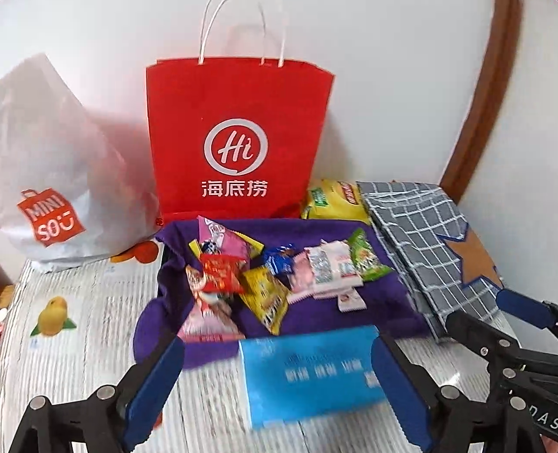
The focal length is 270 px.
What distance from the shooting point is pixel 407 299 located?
0.334 m

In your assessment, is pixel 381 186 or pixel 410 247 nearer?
pixel 410 247

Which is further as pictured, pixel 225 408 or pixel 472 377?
pixel 472 377

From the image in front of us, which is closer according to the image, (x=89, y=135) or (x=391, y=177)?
(x=89, y=135)

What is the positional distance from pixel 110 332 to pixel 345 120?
530mm

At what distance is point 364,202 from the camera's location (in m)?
0.473

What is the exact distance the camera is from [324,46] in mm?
384

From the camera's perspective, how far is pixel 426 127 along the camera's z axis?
20.98 inches

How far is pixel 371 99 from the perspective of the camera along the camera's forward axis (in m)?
0.468

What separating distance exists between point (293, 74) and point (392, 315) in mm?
344

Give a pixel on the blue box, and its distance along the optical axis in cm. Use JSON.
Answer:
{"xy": [310, 381], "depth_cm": 21.4}

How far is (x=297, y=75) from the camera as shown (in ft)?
0.947

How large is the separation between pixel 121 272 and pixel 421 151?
2.210ft

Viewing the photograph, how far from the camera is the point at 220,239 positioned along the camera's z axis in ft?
1.068

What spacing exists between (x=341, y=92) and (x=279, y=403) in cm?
49.2

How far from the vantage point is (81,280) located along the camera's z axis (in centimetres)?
31.8

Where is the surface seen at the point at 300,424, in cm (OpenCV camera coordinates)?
(2.4, 20.7, 22.7)

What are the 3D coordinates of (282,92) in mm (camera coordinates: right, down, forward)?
(5, -168, 302)
